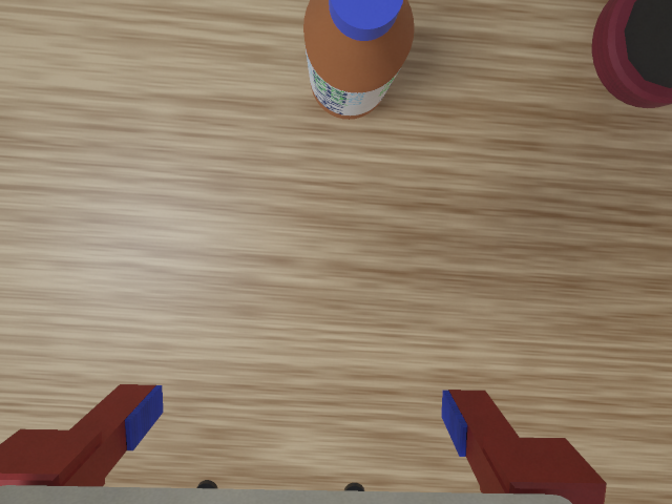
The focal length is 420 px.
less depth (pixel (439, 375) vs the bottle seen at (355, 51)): The bottle seen at (355, 51).
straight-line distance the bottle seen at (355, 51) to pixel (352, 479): 0.312 metres.
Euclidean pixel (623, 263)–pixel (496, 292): 0.099 metres.
